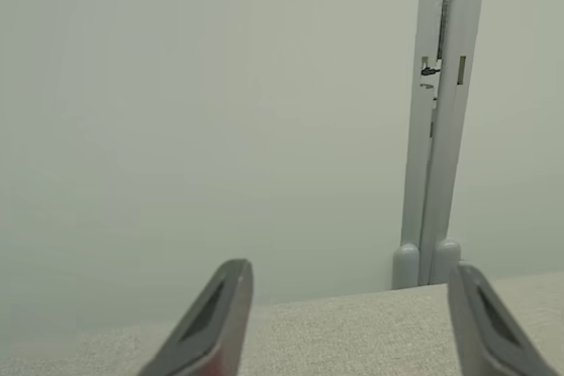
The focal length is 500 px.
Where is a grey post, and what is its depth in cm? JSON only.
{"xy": [448, 97], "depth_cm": 61.0}
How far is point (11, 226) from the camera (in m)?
0.57
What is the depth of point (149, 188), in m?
0.58
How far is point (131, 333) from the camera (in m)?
0.36
